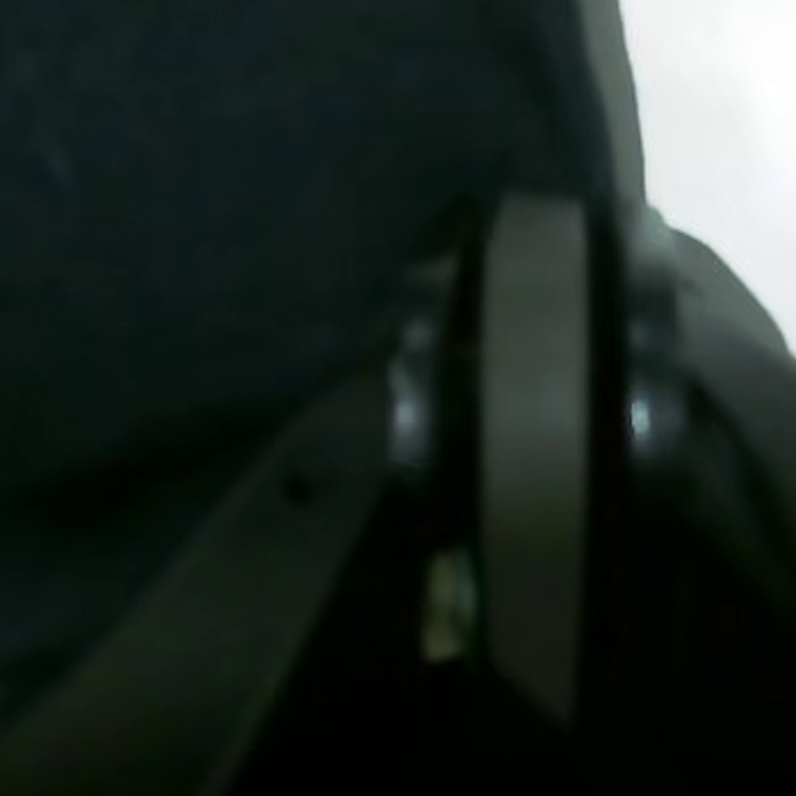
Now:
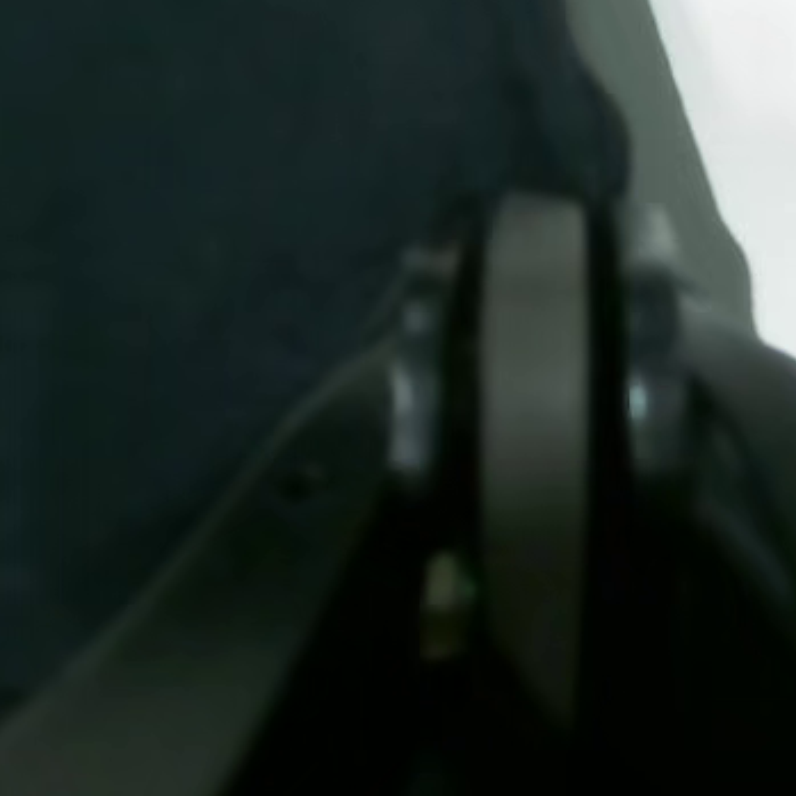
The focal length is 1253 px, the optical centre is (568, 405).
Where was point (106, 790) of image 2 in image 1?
on the gripper
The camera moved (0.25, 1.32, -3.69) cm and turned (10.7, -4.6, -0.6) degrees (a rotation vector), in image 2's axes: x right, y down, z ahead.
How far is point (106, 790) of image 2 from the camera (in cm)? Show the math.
In image 1: it moves with the camera, so can't triangulate
Estimated depth ≈ 6.2 cm
